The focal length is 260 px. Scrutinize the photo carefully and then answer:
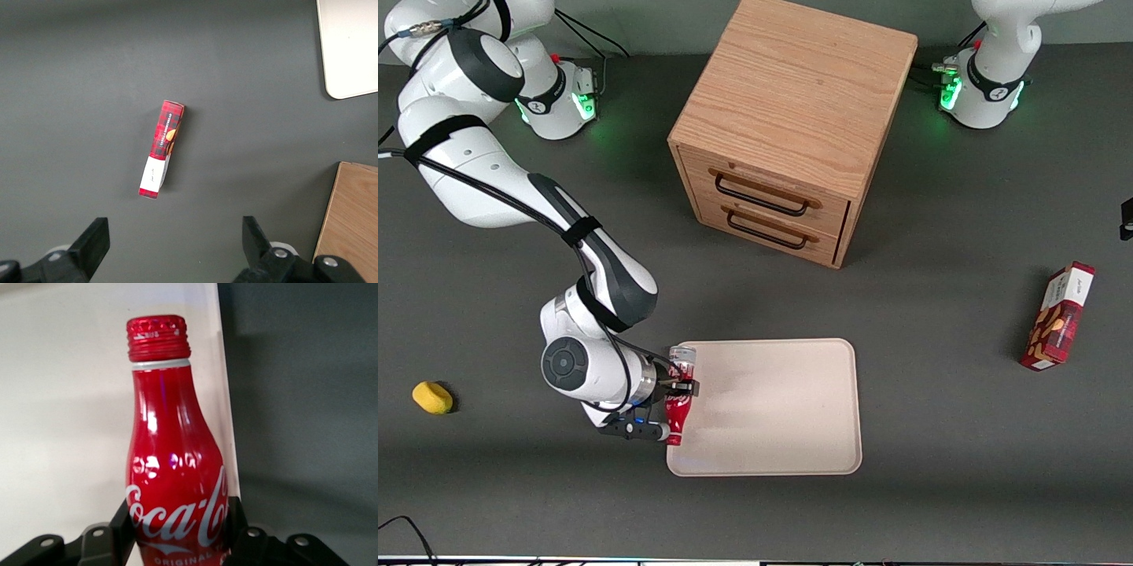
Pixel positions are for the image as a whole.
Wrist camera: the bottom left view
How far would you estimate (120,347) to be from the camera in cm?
19.6

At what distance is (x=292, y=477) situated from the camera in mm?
178

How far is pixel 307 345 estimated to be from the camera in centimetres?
16.0

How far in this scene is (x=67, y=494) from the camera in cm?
23.1

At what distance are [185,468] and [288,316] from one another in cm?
11.7

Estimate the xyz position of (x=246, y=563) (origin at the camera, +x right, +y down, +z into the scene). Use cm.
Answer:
(1.8, 4.3, 8.2)

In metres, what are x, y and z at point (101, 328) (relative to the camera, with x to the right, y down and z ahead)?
(-0.065, -0.072, 0.196)

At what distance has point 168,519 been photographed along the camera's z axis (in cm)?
11.9

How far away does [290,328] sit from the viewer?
16.1 cm

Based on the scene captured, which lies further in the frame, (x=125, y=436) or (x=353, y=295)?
(x=125, y=436)

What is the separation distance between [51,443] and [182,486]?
0.520 ft

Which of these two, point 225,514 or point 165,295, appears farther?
point 165,295

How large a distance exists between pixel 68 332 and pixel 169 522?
0.546 feet

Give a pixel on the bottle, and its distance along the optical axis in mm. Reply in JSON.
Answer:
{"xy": [173, 466], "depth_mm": 116}

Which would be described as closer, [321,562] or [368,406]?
[321,562]

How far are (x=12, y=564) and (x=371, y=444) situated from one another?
19.1 cm

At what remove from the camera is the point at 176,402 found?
115 mm

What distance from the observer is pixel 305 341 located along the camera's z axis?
16.0 cm
